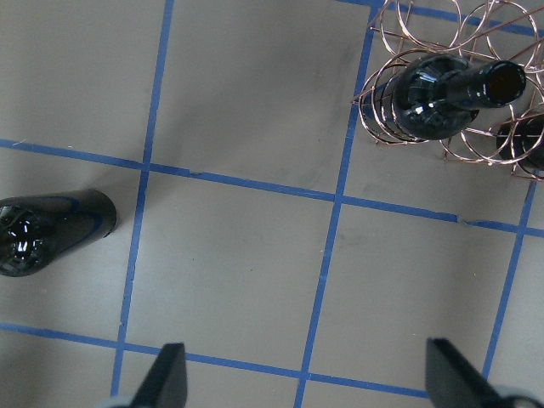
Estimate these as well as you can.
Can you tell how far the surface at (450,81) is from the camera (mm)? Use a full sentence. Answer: The surface at (450,81) appears at a camera distance of 280 mm.
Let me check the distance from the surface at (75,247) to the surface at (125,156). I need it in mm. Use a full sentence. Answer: Going straight from the surface at (75,247) to the surface at (125,156) covers 138 mm.
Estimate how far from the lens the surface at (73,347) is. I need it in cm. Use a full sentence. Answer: Looking through the camera, the surface at (73,347) is about 51.6 cm away.
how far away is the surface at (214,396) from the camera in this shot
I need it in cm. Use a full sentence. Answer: In this image, the depth of the surface at (214,396) is roughly 52.4 cm.
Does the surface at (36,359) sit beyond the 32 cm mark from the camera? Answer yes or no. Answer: Yes
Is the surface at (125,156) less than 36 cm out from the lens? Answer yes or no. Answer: No
